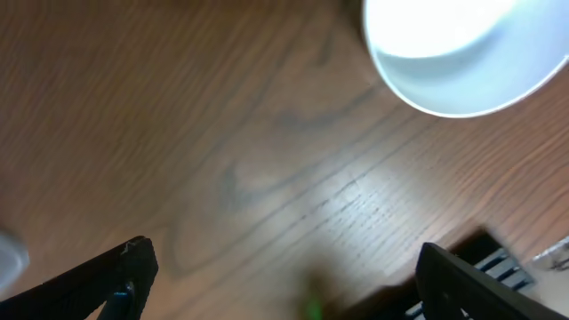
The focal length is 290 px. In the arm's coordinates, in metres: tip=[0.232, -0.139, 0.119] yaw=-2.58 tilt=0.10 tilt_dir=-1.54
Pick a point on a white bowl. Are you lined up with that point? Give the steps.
White bowl: at (460, 69)
Going straight down, the gripper lands at: (274, 146)
Offset right in the image ≈ 0.125 m
Offset up in the image ≈ 0.056 m
Image right, in the arm's axes = (cos(yaw), sin(yaw)) = (cos(-2.58), sin(-2.58)) = (-0.846, -0.533)
Image up, in the arm's axes = (-sin(yaw), cos(yaw)) = (0.533, -0.846)
Move = offset right · image right + offset up · image up = 0.125 · (-0.846, -0.533) + 0.056 · (0.533, -0.846) = (-0.076, -0.114) m
Goal = tip + move = (0.232, -0.139) + (-0.076, -0.114) = (0.156, -0.253) m
Length of the move = √((-0.076)² + (-0.114)²) = 0.137 m
Lined up (within 0.02 m)? 0.137 ≥ 0.02, so no
